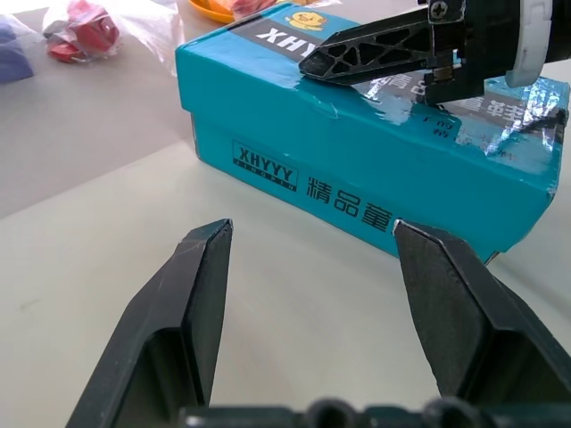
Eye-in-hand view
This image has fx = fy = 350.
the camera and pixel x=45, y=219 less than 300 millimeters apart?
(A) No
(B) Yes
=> B
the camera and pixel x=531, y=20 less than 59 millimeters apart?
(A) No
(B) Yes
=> A
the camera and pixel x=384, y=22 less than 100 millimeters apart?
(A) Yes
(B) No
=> B
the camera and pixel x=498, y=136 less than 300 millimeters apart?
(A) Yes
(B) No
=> A
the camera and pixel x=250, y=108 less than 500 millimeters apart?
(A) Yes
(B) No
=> A
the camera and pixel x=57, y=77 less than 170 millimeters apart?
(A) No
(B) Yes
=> A
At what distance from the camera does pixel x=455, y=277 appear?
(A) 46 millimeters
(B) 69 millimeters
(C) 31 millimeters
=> B
